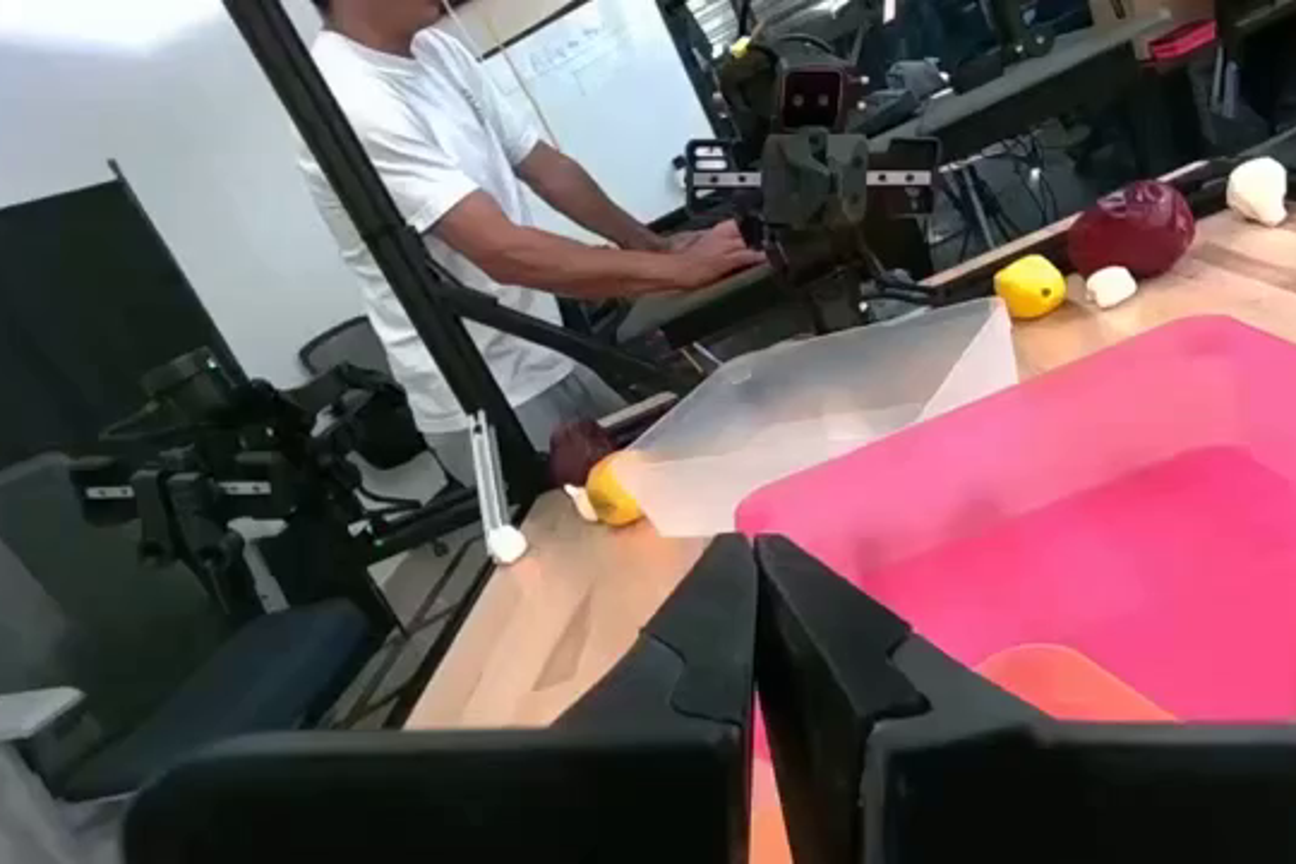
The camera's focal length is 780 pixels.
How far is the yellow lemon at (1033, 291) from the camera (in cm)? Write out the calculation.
Real span ≈ 4.9 cm
Endpoints: (1014, 261), (1047, 311)
Span in pixels = √((1047 − 1014)² + (311 − 261)²) = 60 px
Distance = focal length × real span ÷ span in pixels = 780 × 4.9 ÷ 60 = 63.7 cm
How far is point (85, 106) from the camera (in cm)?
240.8
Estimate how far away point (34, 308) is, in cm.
188.1
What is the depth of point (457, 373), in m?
0.79
